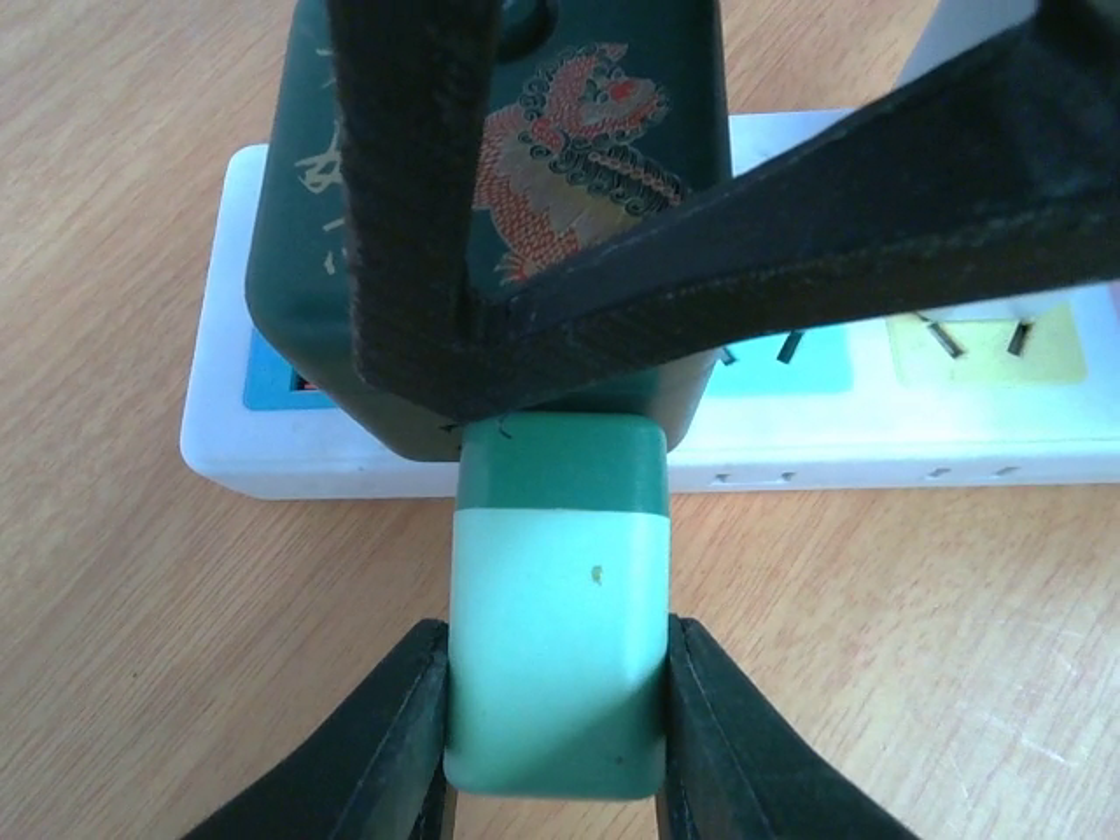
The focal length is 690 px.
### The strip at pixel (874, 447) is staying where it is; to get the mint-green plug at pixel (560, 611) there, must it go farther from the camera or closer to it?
farther

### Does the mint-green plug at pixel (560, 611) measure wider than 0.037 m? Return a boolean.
false

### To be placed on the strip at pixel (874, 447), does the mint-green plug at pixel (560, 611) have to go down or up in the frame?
up

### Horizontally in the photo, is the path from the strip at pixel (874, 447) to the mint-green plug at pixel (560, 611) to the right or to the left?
left

